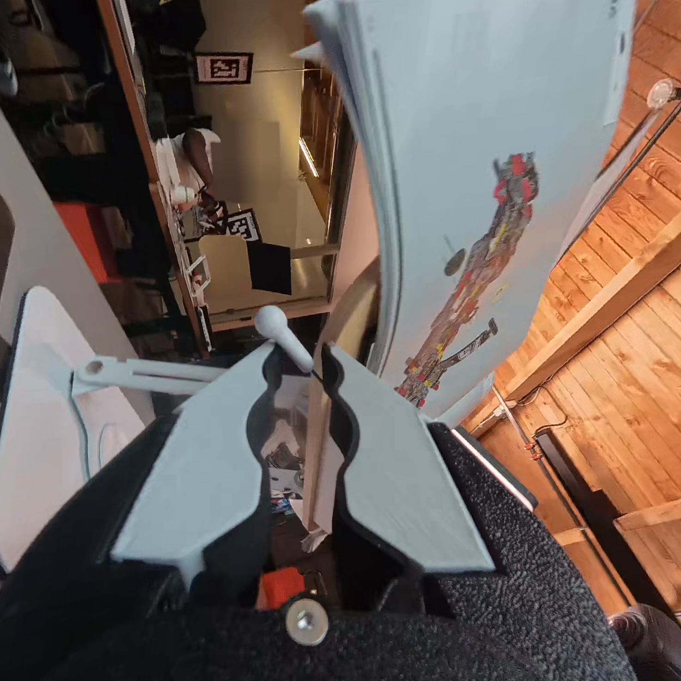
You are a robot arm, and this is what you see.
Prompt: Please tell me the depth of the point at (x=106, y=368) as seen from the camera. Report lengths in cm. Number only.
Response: 21.0

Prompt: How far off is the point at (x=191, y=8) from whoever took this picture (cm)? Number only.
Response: 190.2

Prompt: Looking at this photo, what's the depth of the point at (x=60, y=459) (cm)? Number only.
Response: 17.8

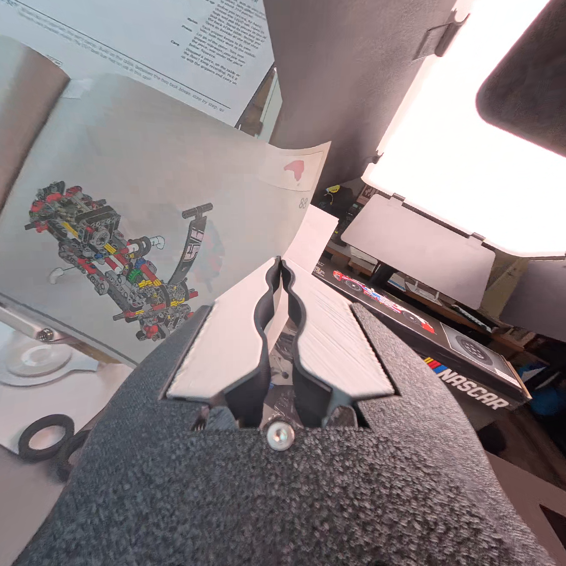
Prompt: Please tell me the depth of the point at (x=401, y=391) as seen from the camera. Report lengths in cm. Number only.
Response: 6.5

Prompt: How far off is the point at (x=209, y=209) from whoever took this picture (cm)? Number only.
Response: 17.8

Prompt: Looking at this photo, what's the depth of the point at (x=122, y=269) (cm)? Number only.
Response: 18.4

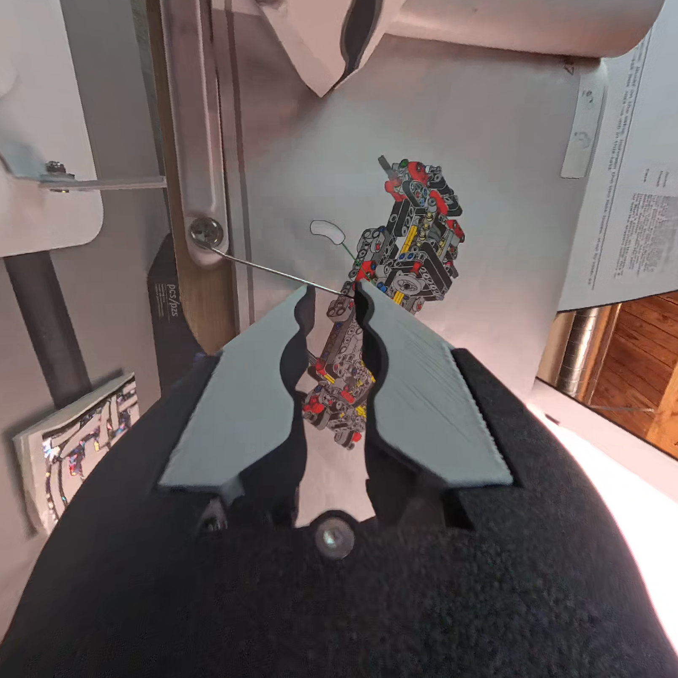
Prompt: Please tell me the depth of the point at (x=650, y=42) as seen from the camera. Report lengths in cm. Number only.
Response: 18.1

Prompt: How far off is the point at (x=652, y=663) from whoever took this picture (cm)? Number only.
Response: 4.6

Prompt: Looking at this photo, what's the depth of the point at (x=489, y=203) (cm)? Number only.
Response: 16.8

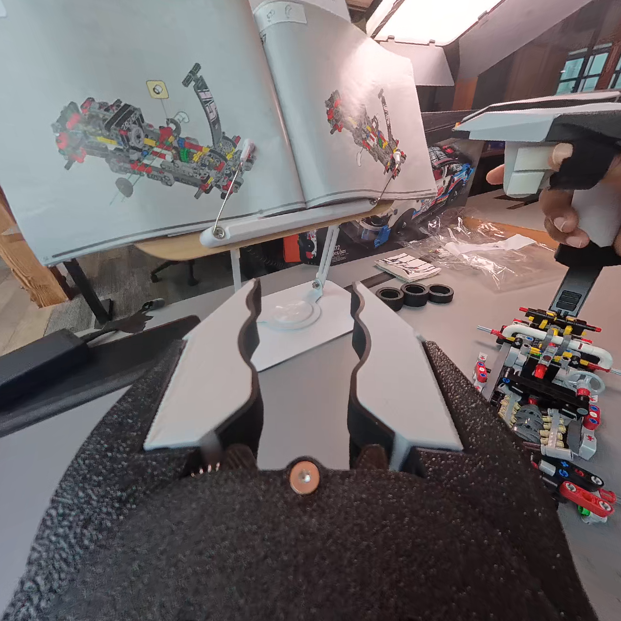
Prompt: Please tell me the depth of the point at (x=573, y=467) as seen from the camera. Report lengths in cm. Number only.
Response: 18.3

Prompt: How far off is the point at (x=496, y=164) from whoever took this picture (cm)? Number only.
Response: 103.2

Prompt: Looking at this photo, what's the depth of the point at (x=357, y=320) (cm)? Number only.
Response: 10.5

